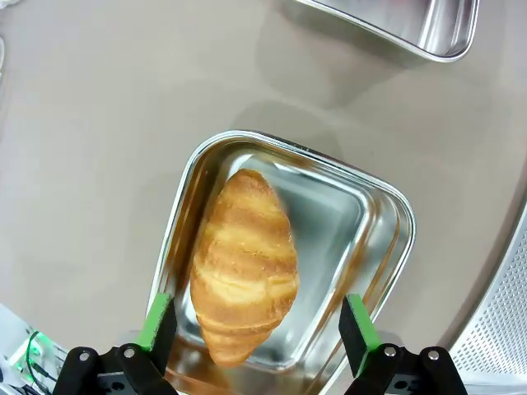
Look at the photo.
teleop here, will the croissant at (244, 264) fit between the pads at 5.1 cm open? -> no
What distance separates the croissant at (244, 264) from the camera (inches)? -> 6.6 in from the camera.
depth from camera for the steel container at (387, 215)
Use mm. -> I'd estimate 180 mm.
